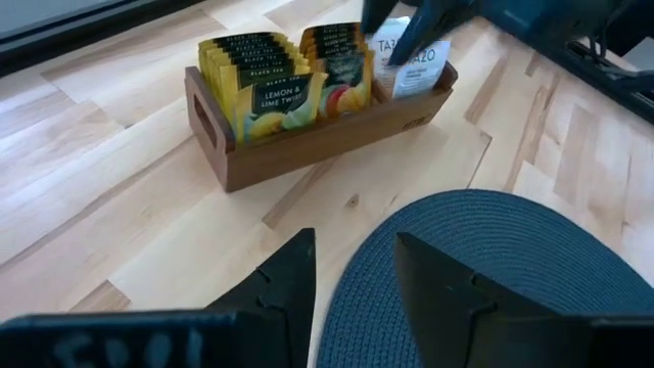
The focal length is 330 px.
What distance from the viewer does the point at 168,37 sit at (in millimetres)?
331

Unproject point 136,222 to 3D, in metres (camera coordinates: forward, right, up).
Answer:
(0.231, -0.136, -0.025)

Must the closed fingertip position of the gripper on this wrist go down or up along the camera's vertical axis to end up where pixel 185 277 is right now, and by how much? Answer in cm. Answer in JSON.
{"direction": "down", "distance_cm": 4.2}

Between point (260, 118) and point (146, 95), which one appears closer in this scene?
point (260, 118)

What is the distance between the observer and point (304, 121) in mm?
260

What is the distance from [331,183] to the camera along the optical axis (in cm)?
29.5

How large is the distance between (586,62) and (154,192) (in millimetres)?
654

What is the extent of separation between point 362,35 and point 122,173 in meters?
0.210

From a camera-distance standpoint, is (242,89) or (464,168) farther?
(464,168)

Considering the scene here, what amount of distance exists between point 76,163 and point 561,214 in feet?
1.502

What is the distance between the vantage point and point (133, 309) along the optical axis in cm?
20.3

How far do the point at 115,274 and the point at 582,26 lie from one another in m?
0.299

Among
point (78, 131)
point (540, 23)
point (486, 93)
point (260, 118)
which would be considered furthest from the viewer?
point (486, 93)

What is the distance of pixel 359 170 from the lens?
311 millimetres

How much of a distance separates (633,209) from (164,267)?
0.514 m

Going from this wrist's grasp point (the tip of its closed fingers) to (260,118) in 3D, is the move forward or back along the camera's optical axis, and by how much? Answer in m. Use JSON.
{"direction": "forward", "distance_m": 0.123}

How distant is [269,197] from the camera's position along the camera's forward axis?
0.270 metres

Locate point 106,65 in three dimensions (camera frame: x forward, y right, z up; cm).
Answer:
(29.2, -19.9, 10.8)

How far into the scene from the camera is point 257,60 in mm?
221

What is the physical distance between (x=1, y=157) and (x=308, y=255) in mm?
267

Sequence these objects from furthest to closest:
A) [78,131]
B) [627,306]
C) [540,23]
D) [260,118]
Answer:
[627,306], [78,131], [260,118], [540,23]

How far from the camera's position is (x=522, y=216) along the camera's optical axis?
1.106 feet

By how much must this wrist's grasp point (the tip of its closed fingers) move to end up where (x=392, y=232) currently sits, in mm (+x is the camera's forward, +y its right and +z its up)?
(174, 44, -20)

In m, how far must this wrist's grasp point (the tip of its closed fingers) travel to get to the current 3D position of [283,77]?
0.151

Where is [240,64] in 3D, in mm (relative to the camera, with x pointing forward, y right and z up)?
(216, -58, 80)

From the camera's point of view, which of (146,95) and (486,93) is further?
(486,93)

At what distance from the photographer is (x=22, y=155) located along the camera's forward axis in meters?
0.232
